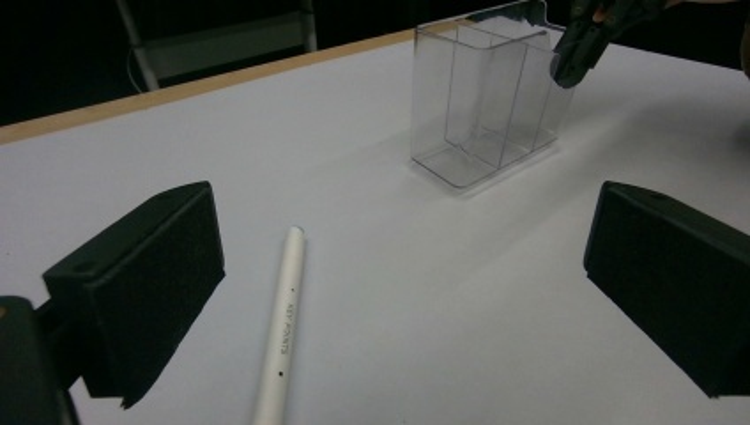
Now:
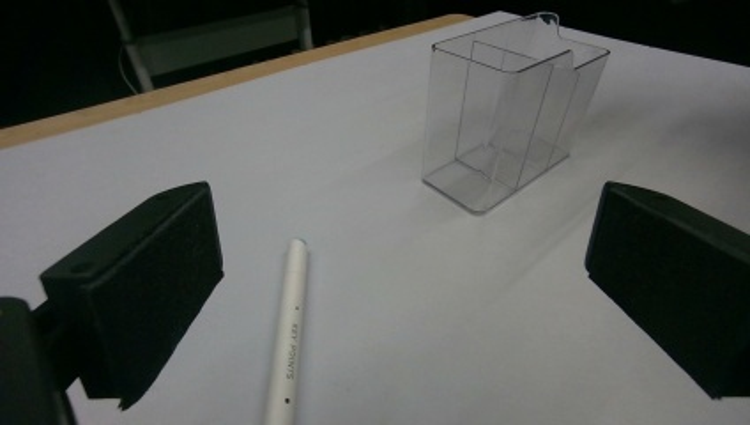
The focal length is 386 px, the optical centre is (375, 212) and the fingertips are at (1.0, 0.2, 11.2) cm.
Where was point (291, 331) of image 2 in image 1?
[286, 311]
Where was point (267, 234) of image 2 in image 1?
[266, 223]
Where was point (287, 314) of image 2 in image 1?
[283, 296]
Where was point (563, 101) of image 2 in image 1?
[543, 84]
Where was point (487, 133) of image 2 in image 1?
[472, 114]
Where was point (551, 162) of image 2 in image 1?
[536, 144]
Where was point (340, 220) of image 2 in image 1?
[335, 207]
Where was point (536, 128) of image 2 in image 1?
[515, 107]
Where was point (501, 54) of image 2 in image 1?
[489, 38]
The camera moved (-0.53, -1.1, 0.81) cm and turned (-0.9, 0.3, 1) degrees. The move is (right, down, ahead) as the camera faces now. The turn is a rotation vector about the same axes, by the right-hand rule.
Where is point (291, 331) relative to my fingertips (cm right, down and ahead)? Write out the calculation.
Match in image 1: (286, 311)
Lens distortion: small
Without the rotation = (286, 311) rotated by (0.9, -0.3, -1) degrees = (286, 306)
Parallax in y = 306 − 331 = -25 px
Pixels from centre = 306 − 212 = 94 px
Depth = (focal length × move down − pixels from centre × move ahead) ÷ parallax = (386 × (-1.1) − 94 × 0.81) ÷ (-25) = (-424.6 − 76.14) ÷ (-25) = -500.74 ÷ (-25) = 20.0 cm
Right of the camera = (x − centre x) × depth ÷ focal length = (291 − 375) × 20.0 ÷ 386 = -4.4 cm
Down from the camera = (y − centre y) × depth ÷ focal length = (331 − 212) × 20.0 ÷ 386 = 6.2 cm
Offset = (right, down, depth) − fingertips = (-4.4, 6.2, 20.0) − (1.0, 0.2, 11.2) = (-5.4, 6.0, 8.8) cm
Would closing now pinch that exact spot? no
